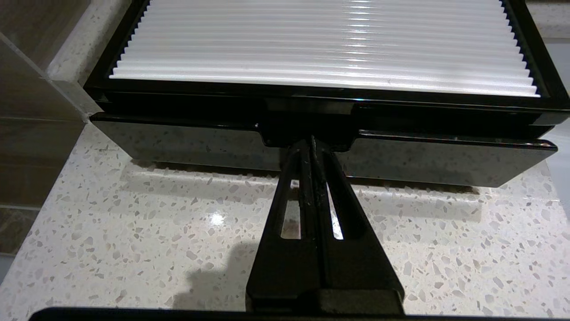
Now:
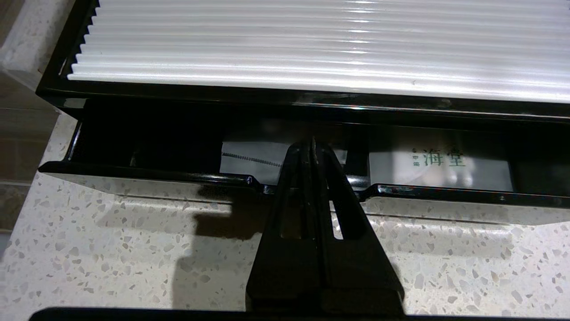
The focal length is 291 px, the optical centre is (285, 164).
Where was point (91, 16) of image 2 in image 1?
[131, 34]
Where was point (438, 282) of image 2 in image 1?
[425, 269]
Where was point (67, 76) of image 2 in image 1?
[109, 76]
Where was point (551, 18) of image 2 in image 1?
[495, 39]
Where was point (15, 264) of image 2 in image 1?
[33, 252]
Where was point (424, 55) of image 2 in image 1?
[397, 62]
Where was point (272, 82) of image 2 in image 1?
[276, 80]
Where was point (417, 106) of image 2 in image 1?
[392, 97]
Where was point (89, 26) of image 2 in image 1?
[128, 41]
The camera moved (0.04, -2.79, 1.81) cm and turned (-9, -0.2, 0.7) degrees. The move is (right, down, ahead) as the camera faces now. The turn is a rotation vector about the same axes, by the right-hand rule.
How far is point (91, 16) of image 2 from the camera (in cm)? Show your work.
In image 1: (131, 34)
Lens distortion: small
Corrected for the turn = (131, 34) rotated by (9, 0.2, -0.7) degrees = (117, -23)
Parallax in y = -23 − 16 = -39 px
Pixels from centre = -23 − 164 = -187 px
Depth = (focal length × move down − pixels from centre × move ahead) ÷ parallax = (291 × (-2.79) − (-187) × 1.81) ÷ (-39) = (-811.89 − (-338.47)) ÷ (-39) = -473.42 ÷ (-39) = 12.1 cm
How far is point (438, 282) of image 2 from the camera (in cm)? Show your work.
In image 1: (425, 269)
Lens distortion: small
Corrected for the turn = (425, 269) rotated by (9, 0.2, -0.7) degrees = (421, 218)
Parallax in y = 218 − 282 = -64 px
Pixels from centre = 218 − 164 = 54 px
Depth = (focal length × move down − pixels from centre × move ahead) ÷ parallax = (291 × (-2.79) − 54 × 1.81) ÷ (-64) = (-811.89 − 97.74) ÷ (-64) = -909.63 ÷ (-64) = 14.2 cm
